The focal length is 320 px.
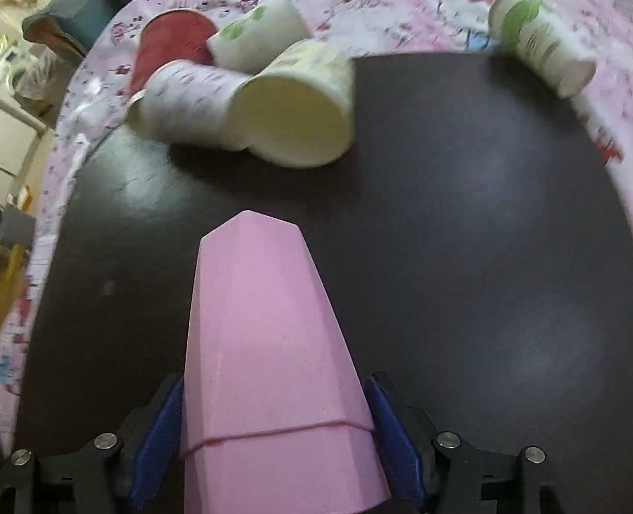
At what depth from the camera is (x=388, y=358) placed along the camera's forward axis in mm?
149

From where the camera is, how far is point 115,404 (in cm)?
17.1

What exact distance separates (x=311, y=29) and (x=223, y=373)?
0.341 meters

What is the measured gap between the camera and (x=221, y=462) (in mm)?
72

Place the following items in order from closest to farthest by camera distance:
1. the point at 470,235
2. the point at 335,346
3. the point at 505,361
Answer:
the point at 335,346
the point at 505,361
the point at 470,235

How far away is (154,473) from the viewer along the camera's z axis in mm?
62

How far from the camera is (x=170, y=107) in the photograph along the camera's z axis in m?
0.183

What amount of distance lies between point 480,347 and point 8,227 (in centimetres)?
168.1

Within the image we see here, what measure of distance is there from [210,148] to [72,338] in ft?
0.637

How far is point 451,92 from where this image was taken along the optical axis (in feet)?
0.665

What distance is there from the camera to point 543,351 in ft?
0.423

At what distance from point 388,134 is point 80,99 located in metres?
0.461

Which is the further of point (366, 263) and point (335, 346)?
point (366, 263)

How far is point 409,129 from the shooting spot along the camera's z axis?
0.646ft

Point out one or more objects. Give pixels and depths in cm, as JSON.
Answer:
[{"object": "pink faceted cup", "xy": [264, 365], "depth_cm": 9.5}, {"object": "dark board", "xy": [470, 261], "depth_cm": 15.7}]

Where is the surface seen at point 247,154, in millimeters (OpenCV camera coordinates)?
(-47, -74, 216)

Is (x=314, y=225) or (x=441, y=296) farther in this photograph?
(x=314, y=225)

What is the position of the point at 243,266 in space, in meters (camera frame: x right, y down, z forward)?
(-0.028, 0.003, 0.120)
